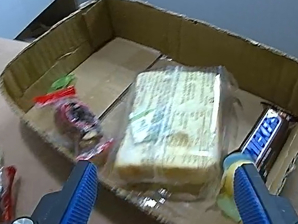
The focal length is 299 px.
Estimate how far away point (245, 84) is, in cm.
29.3
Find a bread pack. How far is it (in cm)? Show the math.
Pixel: (171, 120)
Edges: (128, 115), (227, 144)
Size in the image = sqrt((227 - 128)^2 + (144 - 115)^2) = 103 px
True size ≈ 8.6 cm
Distance = focal length * true size / size in the image = 299 * 8.6 / 103 = 25.0 cm
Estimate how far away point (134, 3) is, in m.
0.32
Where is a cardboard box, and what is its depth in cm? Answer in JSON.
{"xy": [257, 57], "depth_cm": 26.6}
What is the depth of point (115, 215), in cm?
23.1
